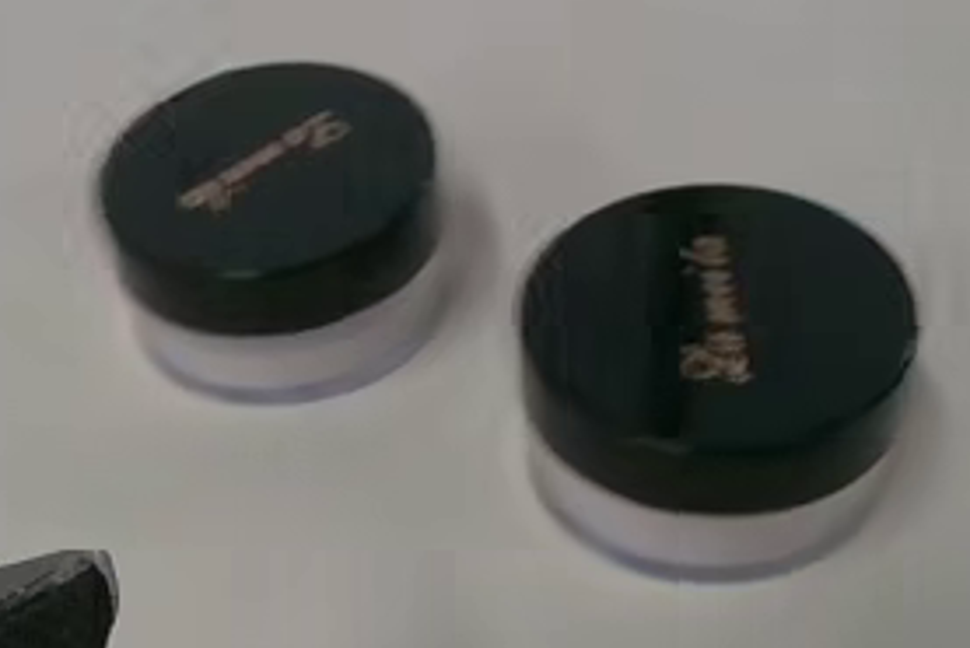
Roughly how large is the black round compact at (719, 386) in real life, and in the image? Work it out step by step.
Real size ≈ 5.5 cm
Edges: (719, 187), (719, 576)
Apparent size = 576 - 187 = 389 px
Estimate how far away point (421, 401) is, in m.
0.206
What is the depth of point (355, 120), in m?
0.210
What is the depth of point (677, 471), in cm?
16.6
